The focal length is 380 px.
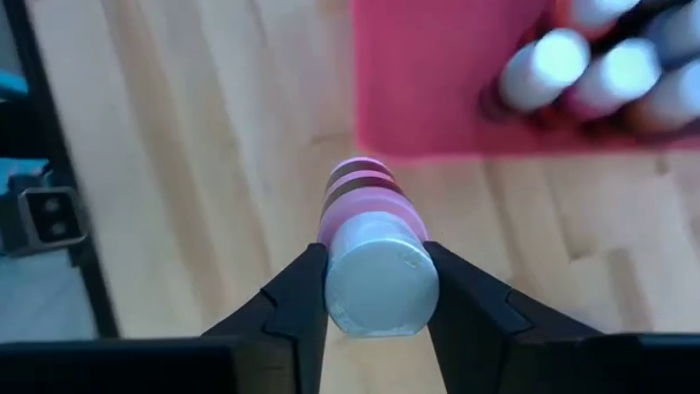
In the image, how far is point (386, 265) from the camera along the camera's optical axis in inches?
3.31

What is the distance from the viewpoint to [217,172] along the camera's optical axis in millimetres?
301

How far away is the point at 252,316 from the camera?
0.06 meters

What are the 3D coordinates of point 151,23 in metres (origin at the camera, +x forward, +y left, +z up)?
(0.304, 0.162, 0.142)

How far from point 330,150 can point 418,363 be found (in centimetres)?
18.0

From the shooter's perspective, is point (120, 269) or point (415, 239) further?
point (120, 269)

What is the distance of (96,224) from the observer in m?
0.31

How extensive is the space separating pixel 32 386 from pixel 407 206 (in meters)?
0.09

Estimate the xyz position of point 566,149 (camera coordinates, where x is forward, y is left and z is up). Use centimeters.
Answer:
(28.4, -16.3, 3.6)

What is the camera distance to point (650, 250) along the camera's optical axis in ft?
0.92

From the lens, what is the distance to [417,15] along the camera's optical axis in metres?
0.29

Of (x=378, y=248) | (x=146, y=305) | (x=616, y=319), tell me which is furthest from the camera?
(x=146, y=305)

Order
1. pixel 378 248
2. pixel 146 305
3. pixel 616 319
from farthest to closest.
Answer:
1. pixel 146 305
2. pixel 616 319
3. pixel 378 248

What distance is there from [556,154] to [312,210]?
19.1 cm

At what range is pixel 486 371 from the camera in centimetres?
6.7

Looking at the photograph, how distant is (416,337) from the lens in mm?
292

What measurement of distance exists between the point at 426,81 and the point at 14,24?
0.34m

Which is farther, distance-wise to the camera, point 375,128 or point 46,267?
point 46,267

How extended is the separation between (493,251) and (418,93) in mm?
135

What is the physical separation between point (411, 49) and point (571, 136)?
13.8cm

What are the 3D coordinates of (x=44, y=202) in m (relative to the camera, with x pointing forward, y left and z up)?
(0.270, 0.223, -0.004)

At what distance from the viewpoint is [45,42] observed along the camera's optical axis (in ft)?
1.01

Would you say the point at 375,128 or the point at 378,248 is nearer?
the point at 378,248
